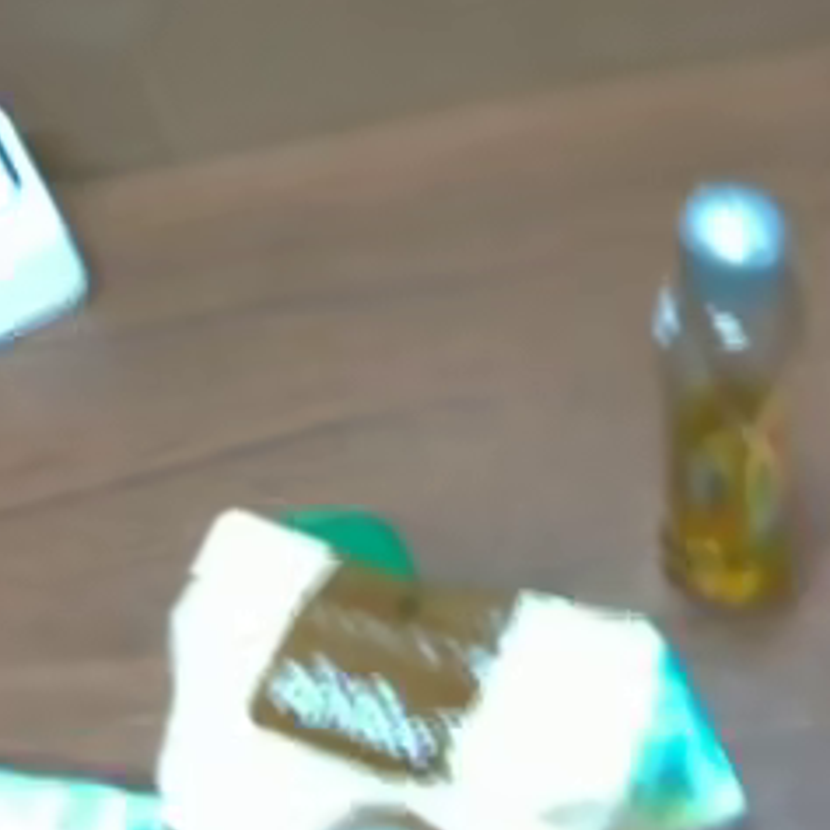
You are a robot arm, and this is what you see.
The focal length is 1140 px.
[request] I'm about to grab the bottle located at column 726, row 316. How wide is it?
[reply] Around 1.4 inches.
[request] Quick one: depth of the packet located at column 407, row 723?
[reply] Around 12.6 inches.
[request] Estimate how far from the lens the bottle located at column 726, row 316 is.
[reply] Around 13.7 inches.
